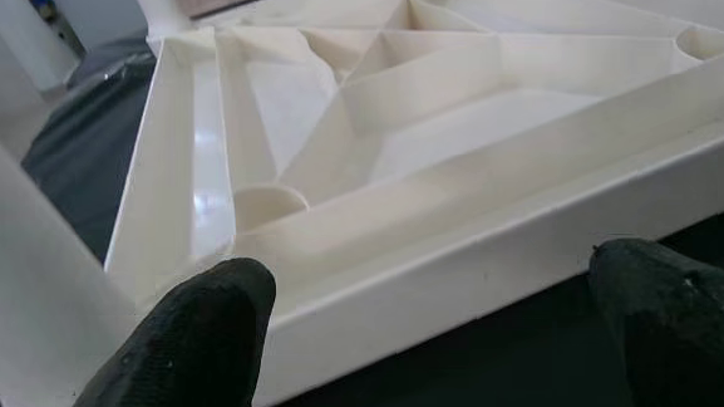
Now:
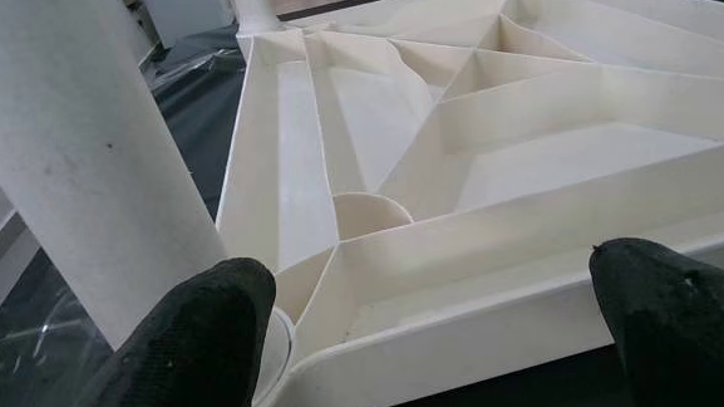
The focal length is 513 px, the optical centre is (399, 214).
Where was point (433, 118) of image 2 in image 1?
[339, 103]
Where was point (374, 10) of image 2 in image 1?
[286, 1]
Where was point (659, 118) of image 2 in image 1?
[556, 81]
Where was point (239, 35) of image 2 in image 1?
[148, 39]
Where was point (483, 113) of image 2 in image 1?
[390, 93]
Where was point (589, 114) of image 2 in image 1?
[492, 84]
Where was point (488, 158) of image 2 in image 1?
[399, 137]
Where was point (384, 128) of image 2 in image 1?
[297, 118]
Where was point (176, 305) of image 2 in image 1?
on the gripper
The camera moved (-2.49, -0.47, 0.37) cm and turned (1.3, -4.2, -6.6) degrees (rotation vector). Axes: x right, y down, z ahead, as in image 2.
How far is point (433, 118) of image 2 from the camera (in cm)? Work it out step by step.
In image 1: (339, 103)
Lens distortion: small
With the camera's turn undone = (339, 103) rotated by (-1.3, 4.2, 6.6) degrees = (389, 112)
Parallax in x = 389 − 433 = -44 px
Pixels from centre = 389 − 399 = -10 px
Depth = (focal length × move right − pixels from centre × move ahead) ÷ parallax = (513 × (-2.49) − (-10) × 0.37) ÷ (-44) = (-1277.37 − (-3.7)) ÷ (-44) = -1273.67 ÷ (-44) = 28.9 cm
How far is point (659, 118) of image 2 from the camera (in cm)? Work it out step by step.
In image 1: (556, 81)
Lens distortion: small
With the camera's turn undone = (556, 81) rotated by (-1.3, 4.2, 6.6) degrees = (611, 111)
Parallax in x = 611 − 659 = -48 px
Pixels from centre = 611 − 399 = 212 px
Depth = (focal length × move right − pixels from centre × move ahead) ÷ parallax = (513 × (-2.49) − 212 × 0.37) ÷ (-48) = (-1277.37 − 78.44) ÷ (-48) = -1355.81 ÷ (-48) = 28.2 cm
